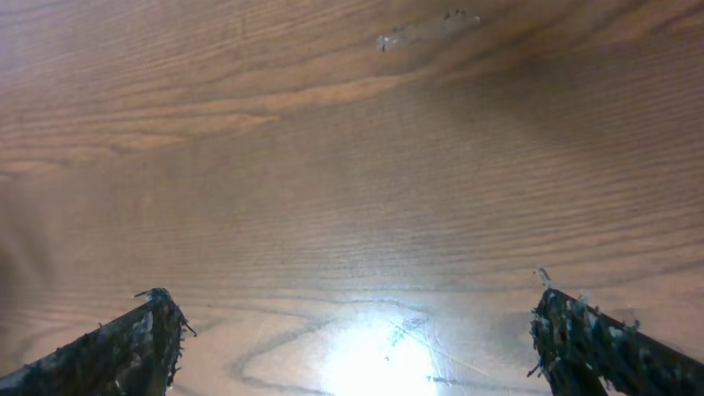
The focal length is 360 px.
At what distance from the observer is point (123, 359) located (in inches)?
2.84

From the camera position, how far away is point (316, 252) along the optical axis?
0.31m

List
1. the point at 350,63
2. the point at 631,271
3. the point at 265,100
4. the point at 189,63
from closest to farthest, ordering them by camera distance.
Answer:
the point at 631,271, the point at 350,63, the point at 265,100, the point at 189,63

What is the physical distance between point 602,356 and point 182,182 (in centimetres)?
36.3

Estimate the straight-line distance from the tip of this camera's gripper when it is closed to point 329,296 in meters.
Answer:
0.21

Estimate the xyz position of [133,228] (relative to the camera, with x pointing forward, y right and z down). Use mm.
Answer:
(374, -227, 34)

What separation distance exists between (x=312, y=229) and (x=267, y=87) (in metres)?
0.14

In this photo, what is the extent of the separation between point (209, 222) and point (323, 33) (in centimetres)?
20.6

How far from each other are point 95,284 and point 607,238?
19.02 inches

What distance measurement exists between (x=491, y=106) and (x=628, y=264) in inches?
5.63

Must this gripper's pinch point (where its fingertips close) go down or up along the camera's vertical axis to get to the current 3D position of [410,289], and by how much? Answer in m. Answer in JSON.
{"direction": "down", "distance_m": 0.039}

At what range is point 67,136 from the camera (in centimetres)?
41.2

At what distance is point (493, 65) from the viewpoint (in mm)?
270

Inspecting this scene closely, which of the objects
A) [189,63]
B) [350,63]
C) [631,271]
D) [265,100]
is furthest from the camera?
[189,63]

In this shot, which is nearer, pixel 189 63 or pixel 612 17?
pixel 612 17

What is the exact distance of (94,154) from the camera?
1.305 feet

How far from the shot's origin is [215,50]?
0.35 metres

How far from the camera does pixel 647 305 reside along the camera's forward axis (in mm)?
233

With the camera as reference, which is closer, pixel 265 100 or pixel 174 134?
pixel 265 100

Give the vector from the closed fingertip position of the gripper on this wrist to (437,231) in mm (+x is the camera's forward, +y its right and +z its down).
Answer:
(183, 69, -7)

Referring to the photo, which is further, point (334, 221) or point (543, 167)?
point (334, 221)

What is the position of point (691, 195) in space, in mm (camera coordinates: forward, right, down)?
(228, 221, -1)

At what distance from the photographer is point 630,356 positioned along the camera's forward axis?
0.06 m

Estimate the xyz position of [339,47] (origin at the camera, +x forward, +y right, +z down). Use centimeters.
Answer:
(31.0, -0.8, -12.9)

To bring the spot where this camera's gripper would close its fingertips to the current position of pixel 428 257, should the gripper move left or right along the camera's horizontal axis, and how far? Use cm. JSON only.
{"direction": "right", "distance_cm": 6.2}

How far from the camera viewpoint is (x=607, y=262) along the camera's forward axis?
241mm

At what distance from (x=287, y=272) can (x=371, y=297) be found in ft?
0.26
